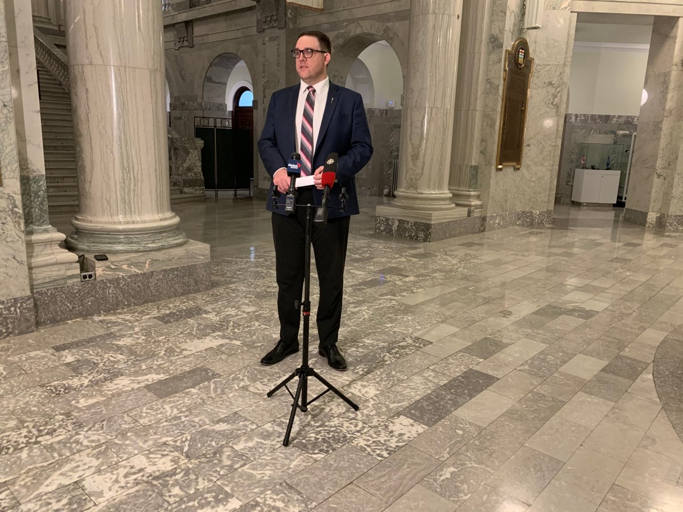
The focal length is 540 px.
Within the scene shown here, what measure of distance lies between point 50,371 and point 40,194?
1483mm

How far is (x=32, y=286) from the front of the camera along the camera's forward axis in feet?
13.3

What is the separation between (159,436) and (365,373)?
4.50 feet

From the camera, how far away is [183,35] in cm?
1539

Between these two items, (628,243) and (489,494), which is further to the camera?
(628,243)

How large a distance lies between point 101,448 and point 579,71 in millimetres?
16462

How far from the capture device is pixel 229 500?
2.26m

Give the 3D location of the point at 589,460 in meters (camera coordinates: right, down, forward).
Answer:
(1.22, 1.00, 2.67)

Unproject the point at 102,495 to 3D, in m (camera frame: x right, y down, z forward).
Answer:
(-1.00, 1.00, 2.27)

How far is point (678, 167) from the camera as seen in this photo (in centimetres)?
1048

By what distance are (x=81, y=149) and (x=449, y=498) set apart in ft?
13.0

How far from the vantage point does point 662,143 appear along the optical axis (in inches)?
416

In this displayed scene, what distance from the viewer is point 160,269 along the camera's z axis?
482 centimetres

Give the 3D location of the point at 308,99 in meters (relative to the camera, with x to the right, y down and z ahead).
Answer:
(-0.20, -0.92, 3.20)

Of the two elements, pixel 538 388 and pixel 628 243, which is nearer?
pixel 538 388

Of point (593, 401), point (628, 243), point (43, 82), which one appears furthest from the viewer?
point (43, 82)

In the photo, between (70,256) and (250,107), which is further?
(250,107)

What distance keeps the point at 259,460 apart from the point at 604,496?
5.09ft

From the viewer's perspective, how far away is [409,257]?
7160 millimetres

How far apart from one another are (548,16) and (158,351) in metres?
9.46

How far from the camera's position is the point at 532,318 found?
16.0ft

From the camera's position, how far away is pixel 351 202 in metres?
3.37

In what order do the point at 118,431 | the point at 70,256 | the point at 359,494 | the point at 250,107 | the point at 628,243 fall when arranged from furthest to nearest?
the point at 250,107 > the point at 628,243 > the point at 70,256 > the point at 118,431 > the point at 359,494
